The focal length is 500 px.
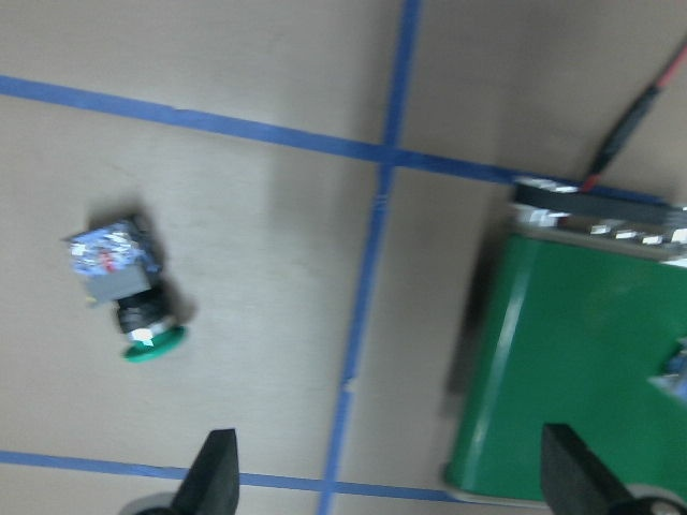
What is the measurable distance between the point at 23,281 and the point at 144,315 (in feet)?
0.276

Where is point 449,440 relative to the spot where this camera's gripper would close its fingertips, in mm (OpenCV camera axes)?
(61, 72, 195)

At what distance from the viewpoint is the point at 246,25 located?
264 millimetres

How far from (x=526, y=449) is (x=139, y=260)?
23.7 centimetres

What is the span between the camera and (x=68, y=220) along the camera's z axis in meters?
0.287

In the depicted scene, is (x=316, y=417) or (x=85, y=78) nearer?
(x=85, y=78)

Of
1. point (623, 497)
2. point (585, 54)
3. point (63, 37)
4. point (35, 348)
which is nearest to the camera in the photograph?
point (623, 497)

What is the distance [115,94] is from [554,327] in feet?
0.861

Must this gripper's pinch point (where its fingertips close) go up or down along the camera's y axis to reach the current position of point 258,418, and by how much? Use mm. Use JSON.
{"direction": "down", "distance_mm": 50}

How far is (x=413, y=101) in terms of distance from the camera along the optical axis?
0.927 ft

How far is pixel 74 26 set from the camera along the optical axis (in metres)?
0.257

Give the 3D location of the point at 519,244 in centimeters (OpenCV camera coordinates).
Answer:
(8.4, -0.8, 24.2)

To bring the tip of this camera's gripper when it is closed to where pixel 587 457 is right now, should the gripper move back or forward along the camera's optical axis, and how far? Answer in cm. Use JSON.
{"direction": "back", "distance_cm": 3.8}

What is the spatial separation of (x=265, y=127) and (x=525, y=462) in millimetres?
238

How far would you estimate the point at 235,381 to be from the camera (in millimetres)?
327

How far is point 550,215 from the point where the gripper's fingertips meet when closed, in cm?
13.9

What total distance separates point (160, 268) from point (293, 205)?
0.288 feet

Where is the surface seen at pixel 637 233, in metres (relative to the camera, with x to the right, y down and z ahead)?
(0.154, -0.014, 0.263)

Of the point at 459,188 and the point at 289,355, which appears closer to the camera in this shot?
the point at 459,188

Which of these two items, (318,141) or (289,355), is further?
(289,355)

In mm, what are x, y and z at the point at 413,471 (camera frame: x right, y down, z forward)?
(49, 154, 361)

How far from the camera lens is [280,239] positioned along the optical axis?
30.1 cm

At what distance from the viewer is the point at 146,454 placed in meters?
0.338

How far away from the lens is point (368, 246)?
0.306 meters

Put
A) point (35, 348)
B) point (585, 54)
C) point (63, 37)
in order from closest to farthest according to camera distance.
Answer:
point (63, 37)
point (585, 54)
point (35, 348)

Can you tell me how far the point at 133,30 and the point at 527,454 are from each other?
312mm

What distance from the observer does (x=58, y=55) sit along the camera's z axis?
260 millimetres
